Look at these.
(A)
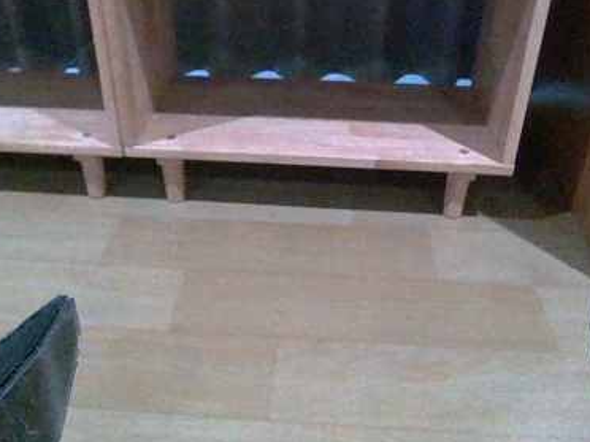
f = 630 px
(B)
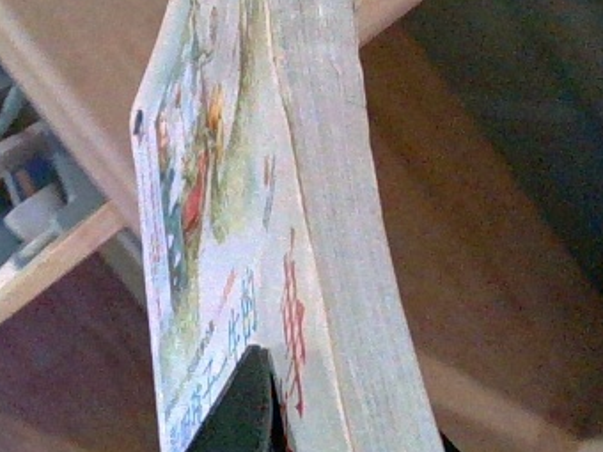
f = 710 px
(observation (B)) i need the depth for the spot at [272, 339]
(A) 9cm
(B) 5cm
A
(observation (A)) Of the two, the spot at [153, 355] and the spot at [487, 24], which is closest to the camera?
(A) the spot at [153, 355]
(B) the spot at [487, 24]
A
